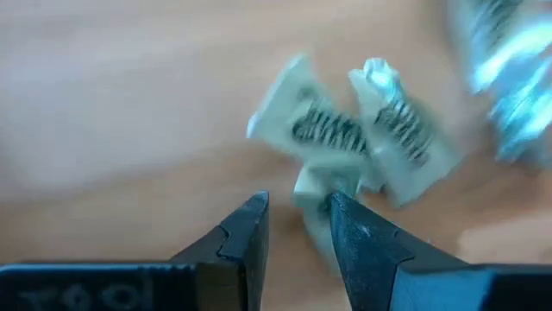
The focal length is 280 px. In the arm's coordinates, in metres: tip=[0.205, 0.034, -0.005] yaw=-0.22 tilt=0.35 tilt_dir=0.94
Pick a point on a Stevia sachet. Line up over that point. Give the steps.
Stevia sachet: pixel (332, 185)
Spot straight below the gripper: (302, 205)
Offset right in the picture ≈ 0.011 m
Offset up in the picture ≈ 0.009 m
Picture right, in the arm's axes = (cos(yaw), sin(yaw)) = (cos(-0.22), sin(-0.22)) = (0.976, -0.218)
Picture up, in the arm's axes = (-sin(yaw), cos(yaw)) = (0.218, 0.976)
Move = offset right * picture right + offset up * picture up = 0.011 * (0.976, -0.218) + 0.009 * (0.218, 0.976) = (0.013, 0.006) m
New position = tip + move = (0.205, 0.034) + (0.013, 0.006) = (0.218, 0.040) m
Distance to move = sqrt(0.013^2 + 0.006^2) = 0.014 m
Lined up already (within 0.02 m)? 0.014 < 0.02, so yes
